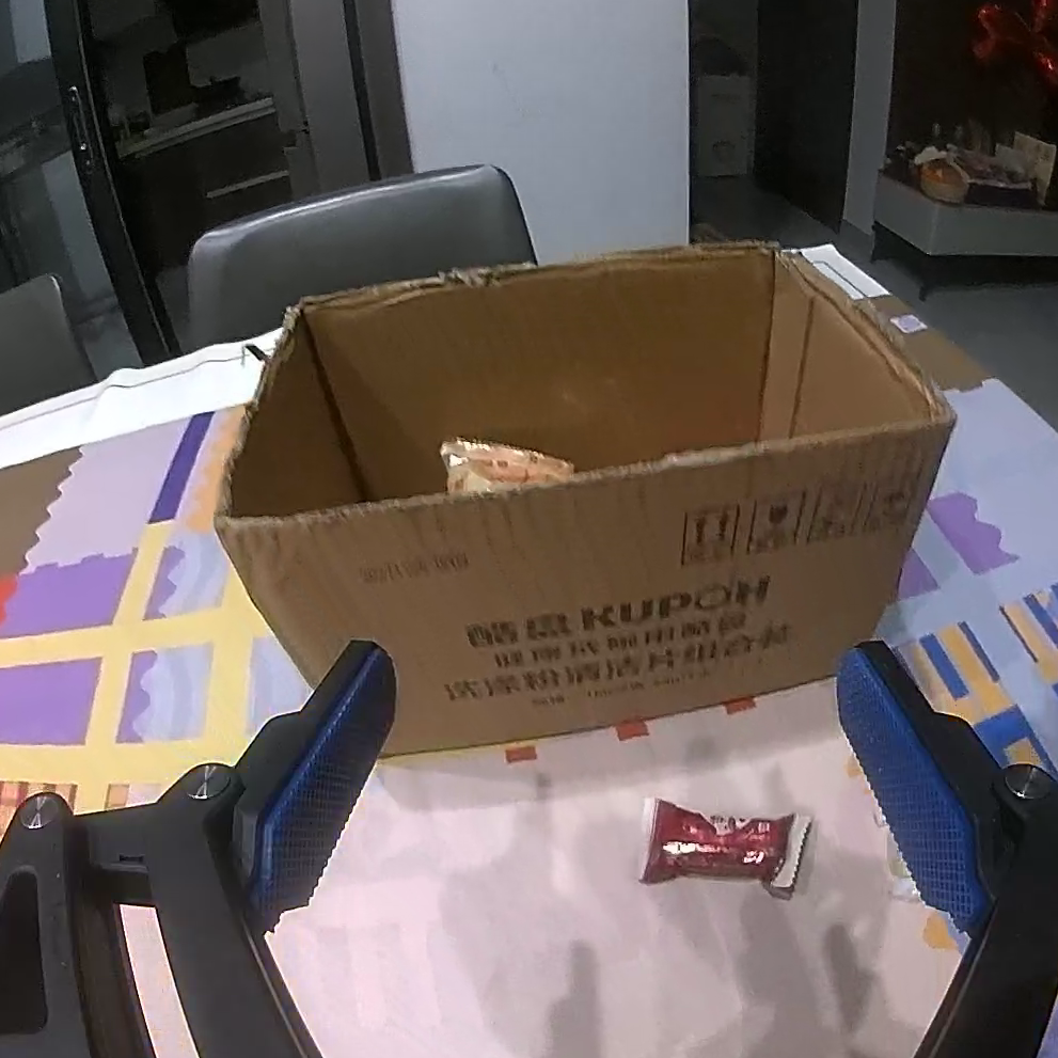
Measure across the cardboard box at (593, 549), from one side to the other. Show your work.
True size: about 20.3 cm
Edge pixels: (560, 265), (614, 723)
Apparent size = sqrt((614 - 560)^2 + (723 - 265)^2) = 461 px
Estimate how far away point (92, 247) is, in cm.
116.7
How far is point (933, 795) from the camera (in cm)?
7.3
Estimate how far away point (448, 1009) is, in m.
0.179
